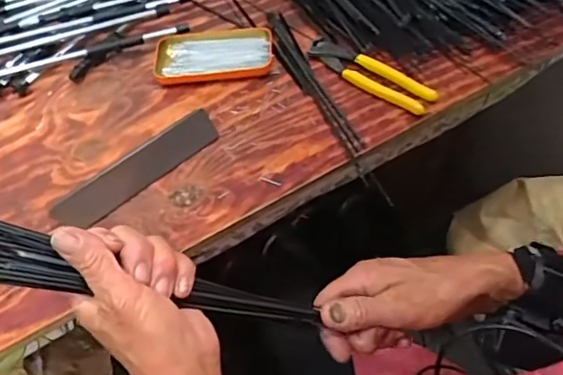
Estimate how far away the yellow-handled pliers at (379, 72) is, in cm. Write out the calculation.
Edge pixels: (313, 41), (436, 103)
Real size parallel to the image plane ≈ 16.0 cm
Size in the image = sqrt((436 - 313)^2 + (103 - 41)^2) = 138 px
Focal length ≈ 560 px
Distance from the camera = focal length * real size / size in the image = 560 * 16.0 / 138 = 64.9 cm
